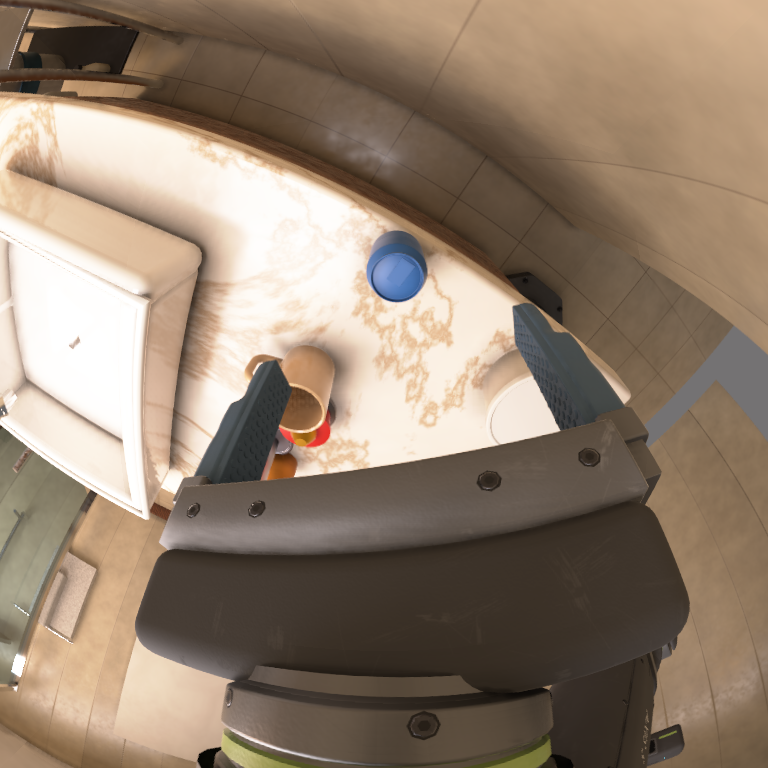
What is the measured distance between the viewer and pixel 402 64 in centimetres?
48.1

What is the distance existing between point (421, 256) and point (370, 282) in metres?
0.051

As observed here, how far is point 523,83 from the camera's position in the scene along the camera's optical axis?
1.022 ft

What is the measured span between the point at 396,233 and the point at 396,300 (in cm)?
7.7

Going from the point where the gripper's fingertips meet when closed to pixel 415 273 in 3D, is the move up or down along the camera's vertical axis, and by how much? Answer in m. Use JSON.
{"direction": "up", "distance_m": 0.080}

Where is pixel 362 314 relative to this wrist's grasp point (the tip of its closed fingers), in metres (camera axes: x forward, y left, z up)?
(0.250, 0.030, 0.068)

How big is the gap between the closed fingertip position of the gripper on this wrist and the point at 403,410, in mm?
345

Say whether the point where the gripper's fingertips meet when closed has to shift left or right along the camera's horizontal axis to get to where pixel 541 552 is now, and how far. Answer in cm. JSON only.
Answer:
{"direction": "right", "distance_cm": 2.1}

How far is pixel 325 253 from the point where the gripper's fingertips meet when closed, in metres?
0.252

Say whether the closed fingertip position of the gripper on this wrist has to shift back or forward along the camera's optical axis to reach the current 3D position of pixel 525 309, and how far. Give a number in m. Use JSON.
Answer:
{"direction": "back", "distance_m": 0.023}

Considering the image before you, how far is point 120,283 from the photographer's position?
9.55 inches

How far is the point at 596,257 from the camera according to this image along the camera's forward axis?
117.1 cm

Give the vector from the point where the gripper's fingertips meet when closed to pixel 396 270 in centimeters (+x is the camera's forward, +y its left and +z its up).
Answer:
(12.8, -0.6, 8.2)

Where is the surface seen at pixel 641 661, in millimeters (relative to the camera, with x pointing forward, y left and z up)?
(102, -141, -152)

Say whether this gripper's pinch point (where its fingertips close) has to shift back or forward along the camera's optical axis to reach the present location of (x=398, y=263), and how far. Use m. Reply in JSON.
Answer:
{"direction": "forward", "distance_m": 0.124}

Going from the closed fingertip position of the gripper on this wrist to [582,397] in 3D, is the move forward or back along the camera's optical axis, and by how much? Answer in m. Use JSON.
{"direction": "back", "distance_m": 0.068}

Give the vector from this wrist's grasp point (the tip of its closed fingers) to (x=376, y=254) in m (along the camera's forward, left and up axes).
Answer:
(0.129, 0.011, 0.097)

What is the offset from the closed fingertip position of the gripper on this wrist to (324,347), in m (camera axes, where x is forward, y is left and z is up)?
(0.279, 0.081, 0.032)

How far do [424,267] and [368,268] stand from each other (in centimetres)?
5.0

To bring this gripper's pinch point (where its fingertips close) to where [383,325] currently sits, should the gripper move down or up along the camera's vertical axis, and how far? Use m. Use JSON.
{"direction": "up", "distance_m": 0.056}
